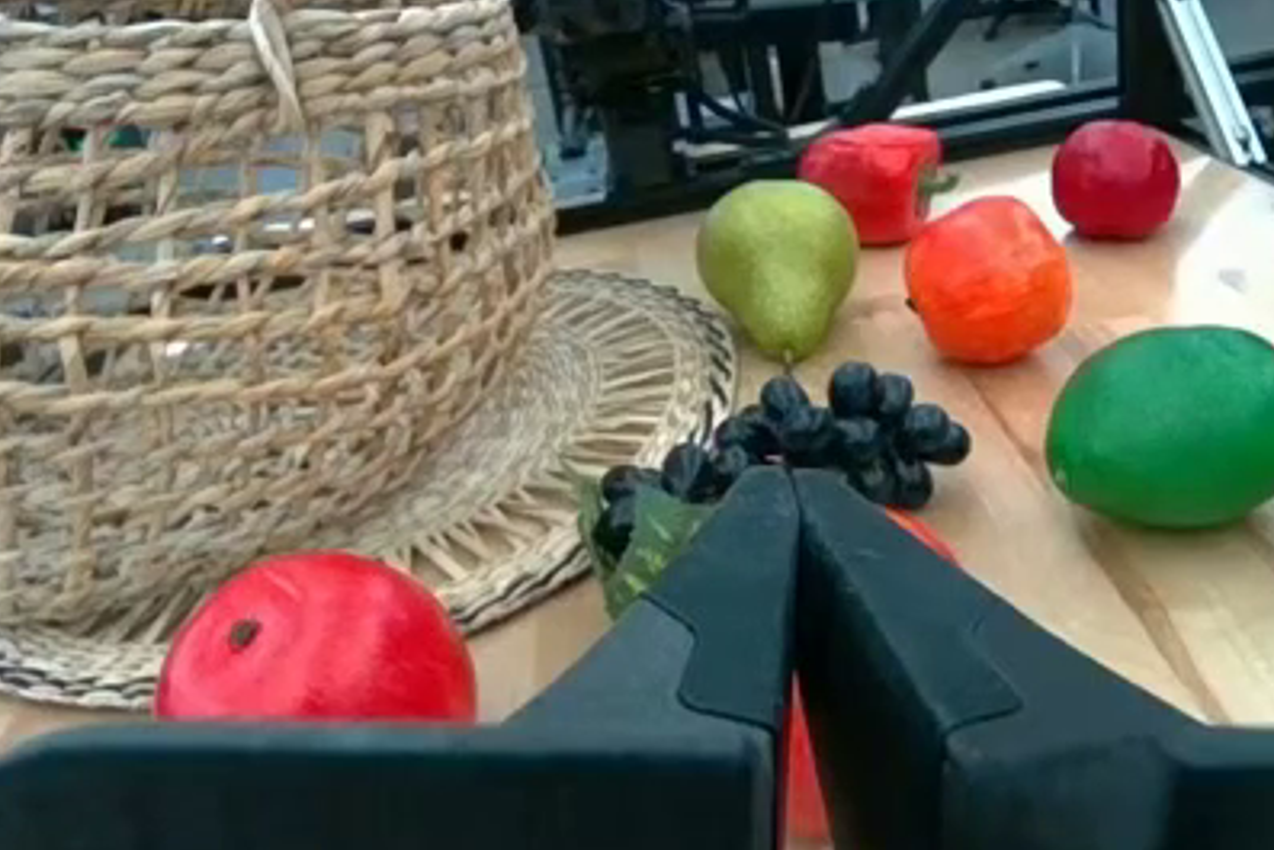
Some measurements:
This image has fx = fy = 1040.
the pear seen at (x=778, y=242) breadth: 3.1 in
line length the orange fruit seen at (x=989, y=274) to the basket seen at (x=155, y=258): 12.3 in
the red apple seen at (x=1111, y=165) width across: 2.5 in
